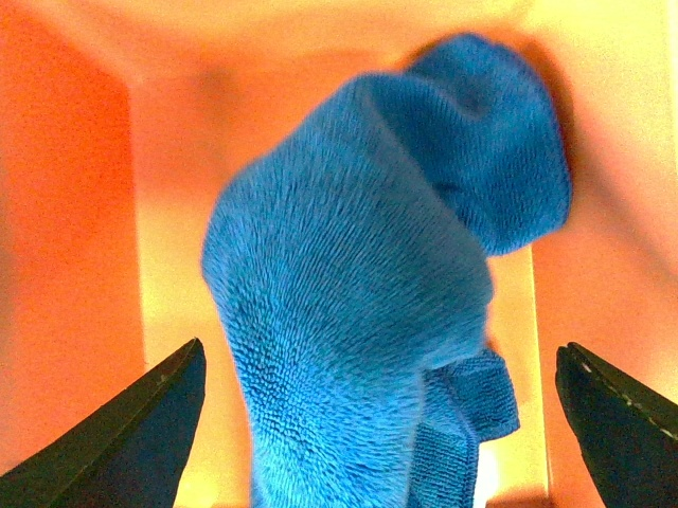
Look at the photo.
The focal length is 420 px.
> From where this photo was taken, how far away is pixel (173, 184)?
The depth is 9.4 inches.
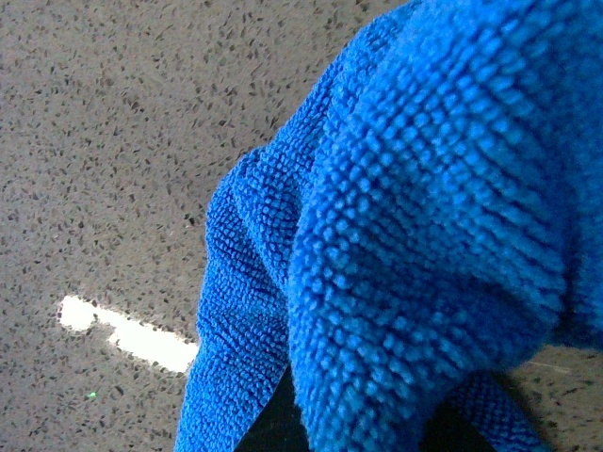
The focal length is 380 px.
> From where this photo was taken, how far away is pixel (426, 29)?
The depth is 2.5 inches.
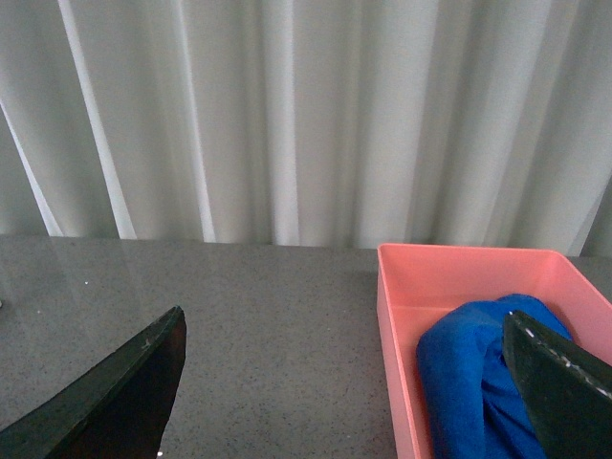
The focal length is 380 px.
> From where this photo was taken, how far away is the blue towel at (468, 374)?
The depth is 14.0 inches.
